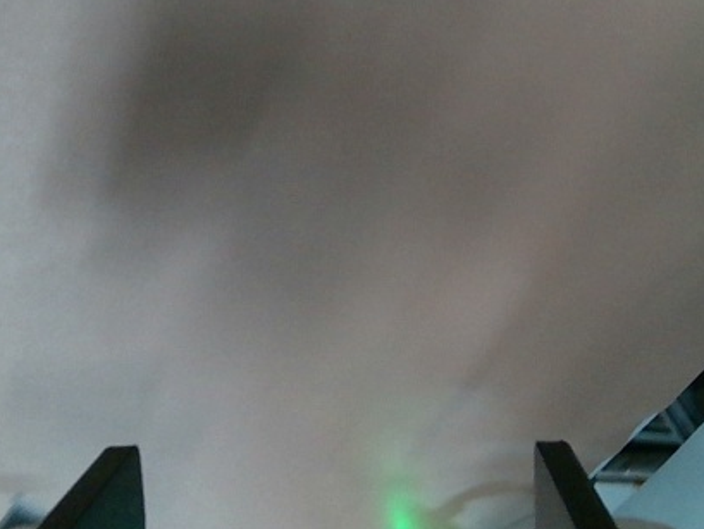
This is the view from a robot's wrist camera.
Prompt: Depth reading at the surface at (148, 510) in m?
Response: It's 0.788 m away.

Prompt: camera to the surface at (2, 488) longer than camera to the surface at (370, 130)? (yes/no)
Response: yes

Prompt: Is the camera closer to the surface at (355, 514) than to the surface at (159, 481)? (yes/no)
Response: no

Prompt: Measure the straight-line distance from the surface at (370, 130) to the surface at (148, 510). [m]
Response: It's about 0.536 m.

